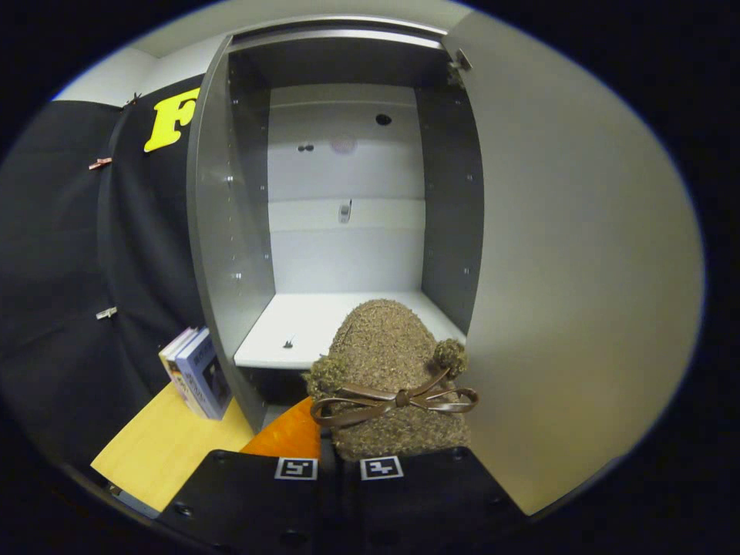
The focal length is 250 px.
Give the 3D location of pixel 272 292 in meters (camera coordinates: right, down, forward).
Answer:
(-0.212, 0.037, 0.522)

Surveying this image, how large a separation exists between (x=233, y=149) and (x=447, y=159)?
36.8 cm

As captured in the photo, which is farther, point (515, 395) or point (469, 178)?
point (469, 178)

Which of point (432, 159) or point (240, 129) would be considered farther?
point (432, 159)

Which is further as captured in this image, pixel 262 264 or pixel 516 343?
pixel 262 264

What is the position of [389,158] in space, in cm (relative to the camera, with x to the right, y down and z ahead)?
(5.1, -30.6, 51.0)

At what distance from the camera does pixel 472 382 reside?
12.55 inches

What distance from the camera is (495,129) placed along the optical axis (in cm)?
24.5

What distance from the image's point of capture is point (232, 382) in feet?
0.96

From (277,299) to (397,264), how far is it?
28.5cm

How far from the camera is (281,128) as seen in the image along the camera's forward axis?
1.508 feet

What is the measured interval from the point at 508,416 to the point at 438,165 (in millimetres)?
495

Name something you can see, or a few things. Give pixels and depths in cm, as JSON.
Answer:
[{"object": "shoe cabinet", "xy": [228, 231], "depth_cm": 31.6}, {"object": "white shelf", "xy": [304, 323], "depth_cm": 41.9}, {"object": "pale wooden tabletop", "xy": [173, 447], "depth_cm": 31.6}]

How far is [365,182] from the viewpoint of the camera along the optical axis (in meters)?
0.52

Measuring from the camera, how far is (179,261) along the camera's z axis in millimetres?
690

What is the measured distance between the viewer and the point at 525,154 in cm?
20.9

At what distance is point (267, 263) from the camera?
498mm

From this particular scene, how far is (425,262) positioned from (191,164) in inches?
19.48
